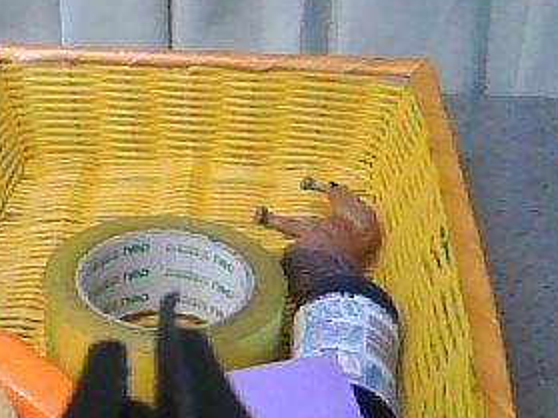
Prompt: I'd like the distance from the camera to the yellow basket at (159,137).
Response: 625 mm, roughly.

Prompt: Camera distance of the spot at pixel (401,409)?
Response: 439 mm from the camera.

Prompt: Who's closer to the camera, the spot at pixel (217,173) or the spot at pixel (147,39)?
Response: The spot at pixel (217,173) is in front.

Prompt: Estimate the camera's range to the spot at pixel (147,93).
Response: 612 mm from the camera.

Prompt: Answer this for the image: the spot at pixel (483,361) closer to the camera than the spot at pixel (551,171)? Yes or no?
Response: yes

